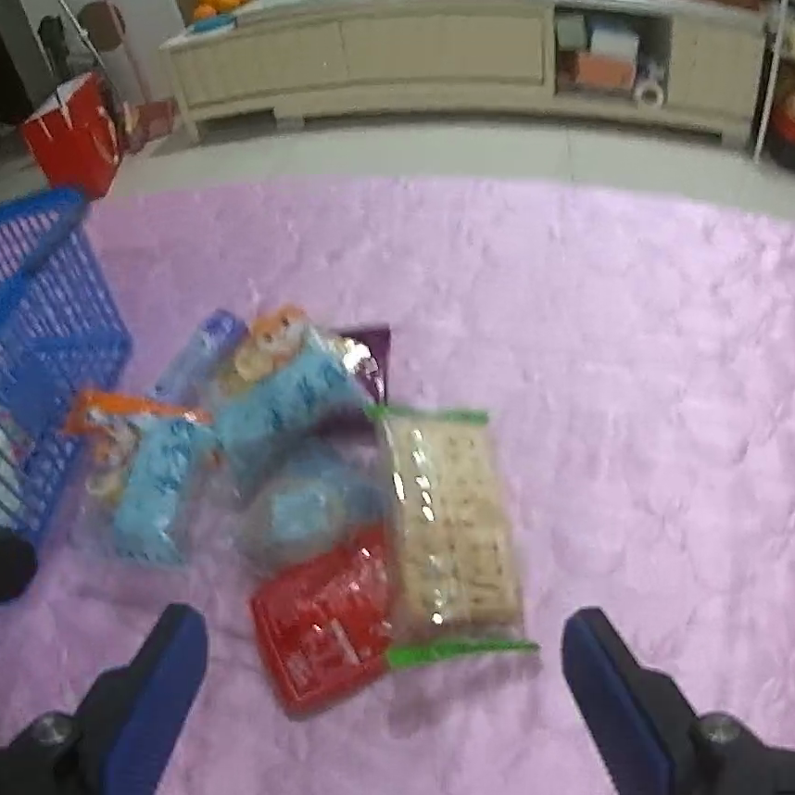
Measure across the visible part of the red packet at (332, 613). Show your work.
Actual size ≈ 6.1 cm
Endpoints: (305, 561), (369, 684)
Apparent size = √((369 − 305)² + (684 − 561)²) = 139 px
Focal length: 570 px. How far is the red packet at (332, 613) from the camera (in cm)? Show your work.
Distance from the camera = focal length × actual size / apparent size = 570 × 6.1 / 139 = 25.0 cm
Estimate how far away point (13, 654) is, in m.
0.25
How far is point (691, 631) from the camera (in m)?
0.22
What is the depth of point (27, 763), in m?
0.06
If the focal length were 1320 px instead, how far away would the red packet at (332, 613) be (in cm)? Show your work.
Distance from the camera = focal length × actual size / apparent size = 1320 × 6.1 / 139 = 57.9 cm
